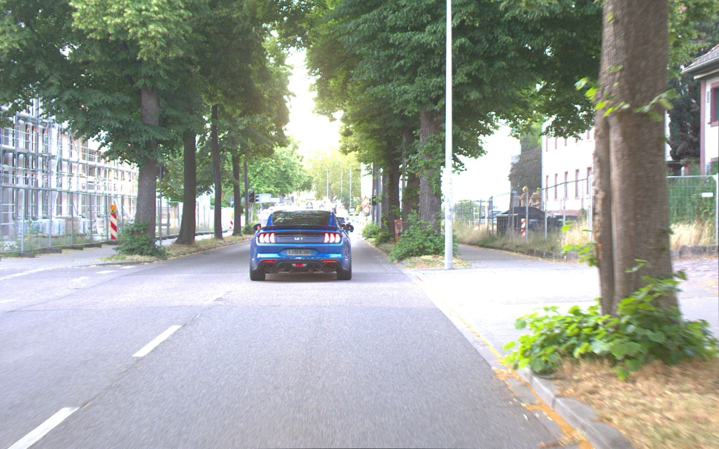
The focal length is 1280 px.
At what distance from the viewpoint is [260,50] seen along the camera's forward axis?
48.7m

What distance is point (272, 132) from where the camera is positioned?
75508 mm

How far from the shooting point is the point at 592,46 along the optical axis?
1406 inches

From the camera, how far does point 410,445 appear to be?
26.2ft

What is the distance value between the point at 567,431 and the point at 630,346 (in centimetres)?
128

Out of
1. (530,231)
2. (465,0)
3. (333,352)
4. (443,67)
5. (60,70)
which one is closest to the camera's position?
(333,352)

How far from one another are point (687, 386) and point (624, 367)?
0.58 m

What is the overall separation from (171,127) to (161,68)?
2.34 metres

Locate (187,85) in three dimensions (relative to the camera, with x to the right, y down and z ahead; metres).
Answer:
(-5.55, -4.36, 41.82)

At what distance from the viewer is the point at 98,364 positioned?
37.9ft

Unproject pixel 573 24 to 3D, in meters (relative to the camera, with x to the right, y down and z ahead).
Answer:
(5.47, -4.91, 32.36)

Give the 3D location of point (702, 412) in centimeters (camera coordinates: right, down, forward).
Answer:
(219, 121, 813)

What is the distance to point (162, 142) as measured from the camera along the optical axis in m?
39.1

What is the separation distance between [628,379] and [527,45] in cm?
2394

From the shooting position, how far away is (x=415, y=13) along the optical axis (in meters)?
32.7

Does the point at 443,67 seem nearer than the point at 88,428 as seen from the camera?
No

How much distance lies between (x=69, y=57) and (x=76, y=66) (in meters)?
0.34

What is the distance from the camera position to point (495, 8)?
32221mm

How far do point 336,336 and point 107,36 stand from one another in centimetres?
2023

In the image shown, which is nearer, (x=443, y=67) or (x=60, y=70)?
(x=443, y=67)

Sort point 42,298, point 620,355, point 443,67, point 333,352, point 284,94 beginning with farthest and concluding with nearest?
1. point 284,94
2. point 443,67
3. point 42,298
4. point 333,352
5. point 620,355

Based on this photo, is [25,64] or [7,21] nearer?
[7,21]

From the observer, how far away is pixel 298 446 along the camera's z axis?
25.7 ft
